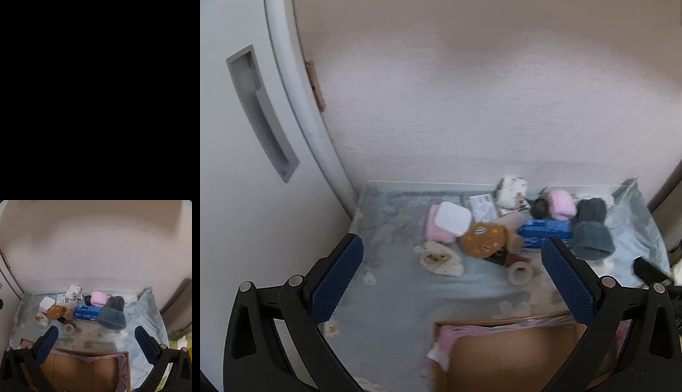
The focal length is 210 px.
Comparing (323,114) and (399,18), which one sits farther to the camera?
(323,114)

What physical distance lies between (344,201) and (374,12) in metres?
0.367

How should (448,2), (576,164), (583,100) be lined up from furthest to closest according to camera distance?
(576,164)
(583,100)
(448,2)

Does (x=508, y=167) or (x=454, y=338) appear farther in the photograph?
(x=508, y=167)

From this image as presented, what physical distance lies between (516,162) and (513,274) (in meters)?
0.212

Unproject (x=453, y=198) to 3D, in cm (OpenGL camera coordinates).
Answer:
(2.8, -0.5, -47.5)

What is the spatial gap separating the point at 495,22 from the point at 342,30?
214 millimetres

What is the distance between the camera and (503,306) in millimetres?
335

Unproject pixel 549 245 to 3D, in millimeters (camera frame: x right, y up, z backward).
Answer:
(53, -25, -94)

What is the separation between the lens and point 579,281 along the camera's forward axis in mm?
65

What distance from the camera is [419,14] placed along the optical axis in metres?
0.198

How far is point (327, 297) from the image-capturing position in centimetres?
7.0

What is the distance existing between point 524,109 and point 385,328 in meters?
0.430

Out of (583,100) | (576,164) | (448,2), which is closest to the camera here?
(448,2)

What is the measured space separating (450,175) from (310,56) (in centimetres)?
34.9

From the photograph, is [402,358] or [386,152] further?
[386,152]

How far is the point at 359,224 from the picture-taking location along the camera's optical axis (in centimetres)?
40.5

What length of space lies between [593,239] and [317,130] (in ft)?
1.718

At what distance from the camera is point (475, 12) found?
193mm

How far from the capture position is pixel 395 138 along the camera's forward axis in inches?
14.05

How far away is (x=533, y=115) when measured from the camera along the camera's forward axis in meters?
0.298

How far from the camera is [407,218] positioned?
0.437m

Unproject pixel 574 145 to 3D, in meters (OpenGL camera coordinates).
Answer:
(0.244, 0.089, -0.324)
